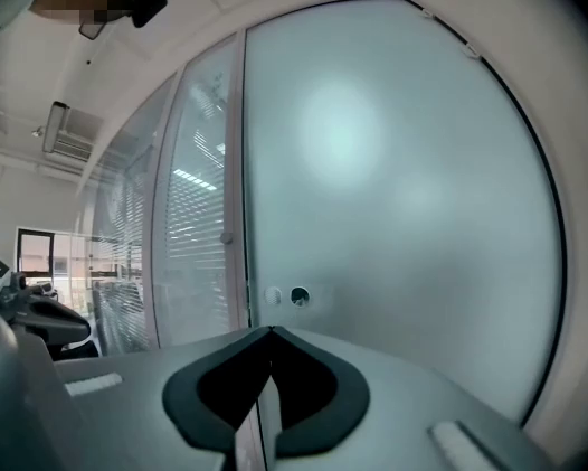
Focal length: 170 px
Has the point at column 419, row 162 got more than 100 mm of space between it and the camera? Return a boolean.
true
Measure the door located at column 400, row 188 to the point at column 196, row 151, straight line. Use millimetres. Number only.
593
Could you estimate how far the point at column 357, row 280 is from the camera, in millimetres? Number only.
321
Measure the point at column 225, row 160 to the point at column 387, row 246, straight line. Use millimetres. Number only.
453
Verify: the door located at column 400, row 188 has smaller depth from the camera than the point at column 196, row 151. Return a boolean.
true
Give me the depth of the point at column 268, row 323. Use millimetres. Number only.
365
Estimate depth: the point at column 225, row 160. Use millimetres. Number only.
428
